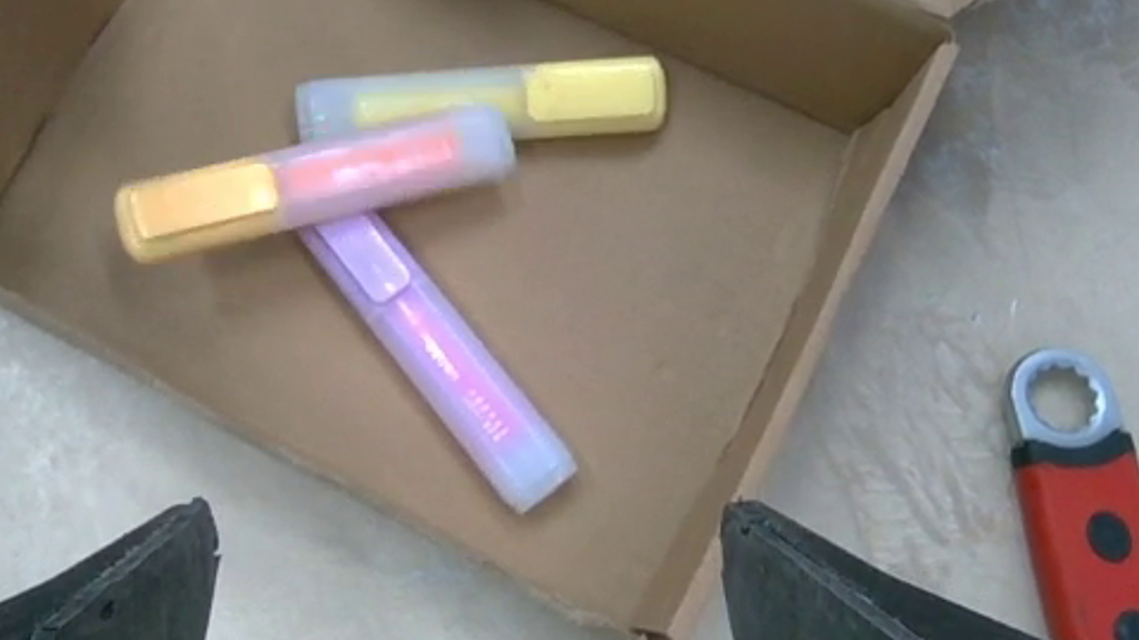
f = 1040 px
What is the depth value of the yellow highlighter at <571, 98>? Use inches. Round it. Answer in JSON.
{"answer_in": 13}
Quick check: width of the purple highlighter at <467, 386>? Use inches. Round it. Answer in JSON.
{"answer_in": 1}
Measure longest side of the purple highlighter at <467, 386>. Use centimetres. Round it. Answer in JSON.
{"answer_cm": 10}
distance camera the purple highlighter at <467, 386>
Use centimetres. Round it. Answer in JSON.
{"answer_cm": 30}
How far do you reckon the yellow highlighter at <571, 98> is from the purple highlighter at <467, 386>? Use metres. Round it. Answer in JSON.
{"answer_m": 0.10}
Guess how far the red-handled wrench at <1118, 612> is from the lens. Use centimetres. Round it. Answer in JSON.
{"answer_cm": 28}
